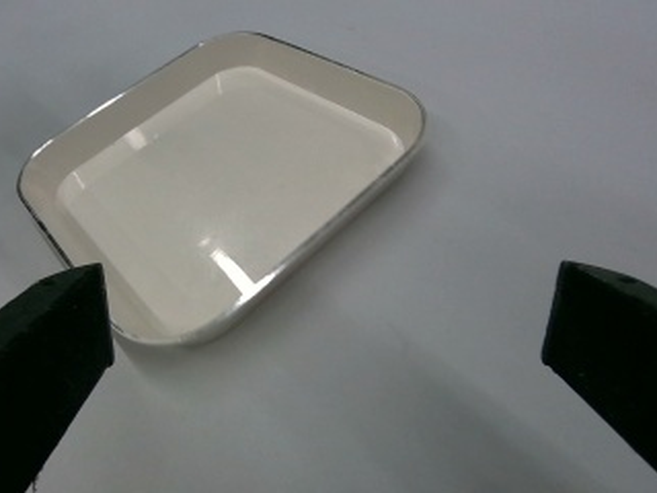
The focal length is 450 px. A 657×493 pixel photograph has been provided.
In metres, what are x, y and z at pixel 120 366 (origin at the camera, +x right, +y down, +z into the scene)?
(-0.074, 0.043, 0.152)

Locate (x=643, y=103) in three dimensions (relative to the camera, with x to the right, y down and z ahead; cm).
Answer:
(13.0, -5.9, 19.7)

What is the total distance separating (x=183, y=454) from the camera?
13.2 cm

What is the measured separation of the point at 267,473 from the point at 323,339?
0.145ft

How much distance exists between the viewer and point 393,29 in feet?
0.850

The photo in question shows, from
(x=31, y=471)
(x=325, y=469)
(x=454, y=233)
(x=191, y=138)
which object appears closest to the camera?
(x=31, y=471)

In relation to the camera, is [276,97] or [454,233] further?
[276,97]

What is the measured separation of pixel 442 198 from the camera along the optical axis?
0.594 ft

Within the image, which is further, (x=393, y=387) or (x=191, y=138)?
(x=191, y=138)

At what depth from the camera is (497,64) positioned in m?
0.226

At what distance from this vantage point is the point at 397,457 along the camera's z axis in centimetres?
12.7

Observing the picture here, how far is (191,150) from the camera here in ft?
0.707

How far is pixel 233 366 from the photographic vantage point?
0.148 m

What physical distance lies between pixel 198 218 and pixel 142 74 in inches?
5.57

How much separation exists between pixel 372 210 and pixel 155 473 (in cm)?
12.0

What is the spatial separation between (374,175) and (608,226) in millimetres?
85

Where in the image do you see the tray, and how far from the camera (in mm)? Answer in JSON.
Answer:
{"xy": [228, 173], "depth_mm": 202}

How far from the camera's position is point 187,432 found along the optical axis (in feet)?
0.448
